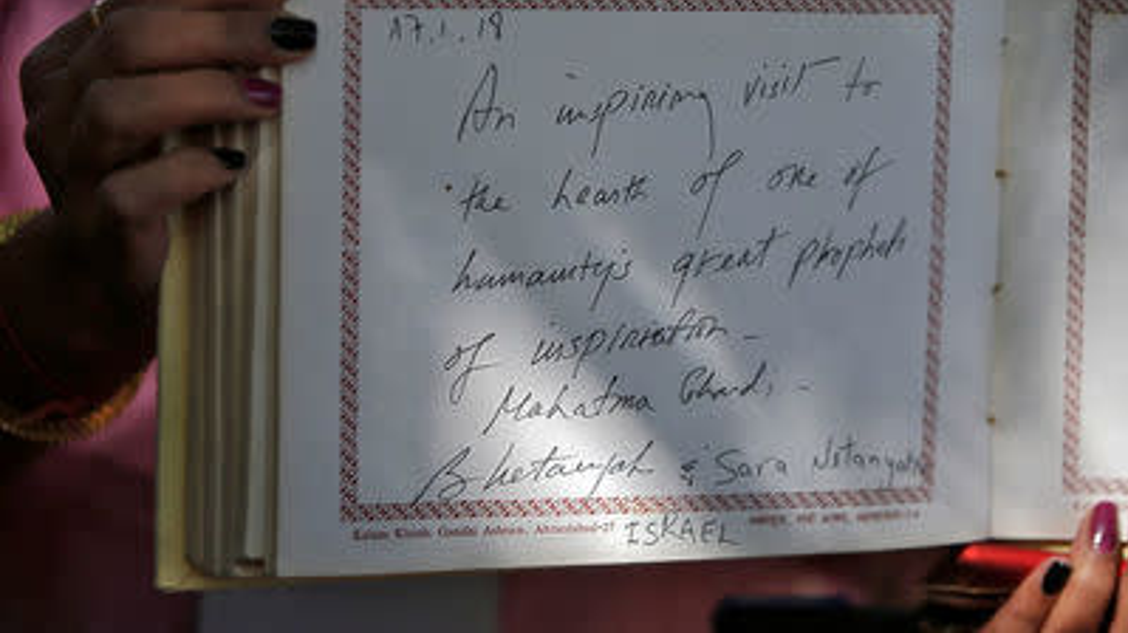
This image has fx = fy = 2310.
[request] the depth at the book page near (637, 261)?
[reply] 66.3 cm.
